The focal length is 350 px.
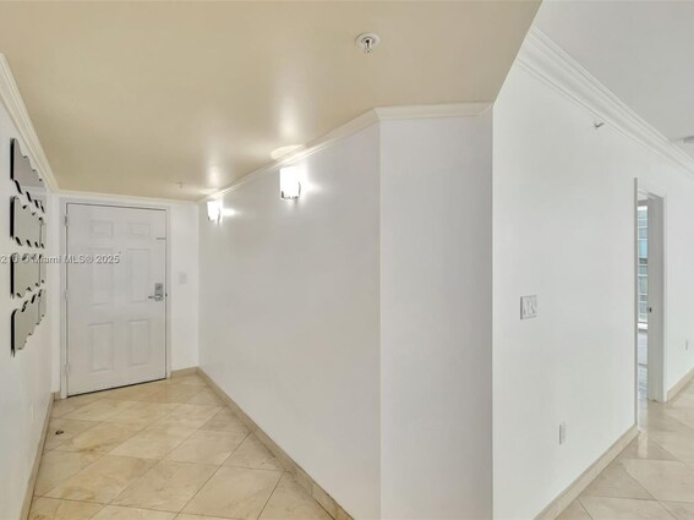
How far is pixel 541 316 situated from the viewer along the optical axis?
6.24ft

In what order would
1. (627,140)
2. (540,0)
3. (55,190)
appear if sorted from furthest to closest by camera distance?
(55,190) > (627,140) > (540,0)

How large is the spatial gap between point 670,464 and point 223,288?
398 cm

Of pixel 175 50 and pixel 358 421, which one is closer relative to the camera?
pixel 175 50

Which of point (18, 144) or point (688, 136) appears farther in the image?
point (688, 136)

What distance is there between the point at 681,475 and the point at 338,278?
272 centimetres

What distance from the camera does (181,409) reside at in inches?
141

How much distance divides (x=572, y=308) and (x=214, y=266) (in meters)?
3.40

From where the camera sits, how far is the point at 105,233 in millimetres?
4022

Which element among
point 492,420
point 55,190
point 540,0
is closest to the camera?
point 540,0

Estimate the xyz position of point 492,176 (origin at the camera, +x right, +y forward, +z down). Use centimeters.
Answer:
(68, 163, -39)

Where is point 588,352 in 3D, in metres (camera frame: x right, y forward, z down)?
(1.55, 2.25, 0.60)

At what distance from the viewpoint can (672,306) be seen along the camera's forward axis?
3.54 m

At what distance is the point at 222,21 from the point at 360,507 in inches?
86.4

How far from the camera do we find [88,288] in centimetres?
394

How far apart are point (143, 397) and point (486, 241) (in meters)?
3.93

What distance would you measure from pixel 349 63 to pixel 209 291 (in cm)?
344

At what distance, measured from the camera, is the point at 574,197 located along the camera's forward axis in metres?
2.15

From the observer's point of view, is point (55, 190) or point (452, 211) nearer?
point (452, 211)

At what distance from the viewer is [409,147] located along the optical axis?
1.72 meters

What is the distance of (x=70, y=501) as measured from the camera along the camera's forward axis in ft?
7.30

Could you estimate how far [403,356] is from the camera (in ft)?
5.70

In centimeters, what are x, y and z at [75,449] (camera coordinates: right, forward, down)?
(-212, 282, 148)
